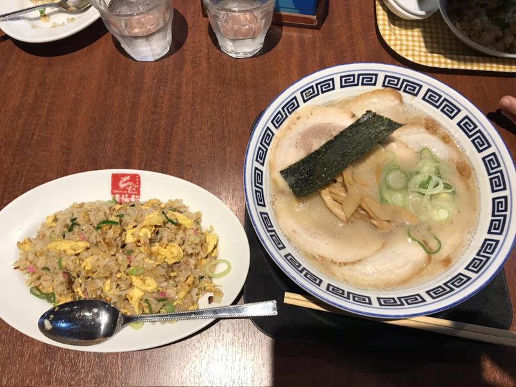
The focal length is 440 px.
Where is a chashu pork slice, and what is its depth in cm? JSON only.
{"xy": [386, 265], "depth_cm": 34.0}
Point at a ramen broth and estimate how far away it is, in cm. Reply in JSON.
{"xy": [358, 232], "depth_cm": 35.6}
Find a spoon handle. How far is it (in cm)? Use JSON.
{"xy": [211, 313], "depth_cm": 33.2}
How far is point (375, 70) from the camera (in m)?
0.38
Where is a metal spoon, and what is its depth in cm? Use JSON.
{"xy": [113, 321], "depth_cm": 33.4}
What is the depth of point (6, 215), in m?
0.37
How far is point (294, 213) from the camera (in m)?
0.36
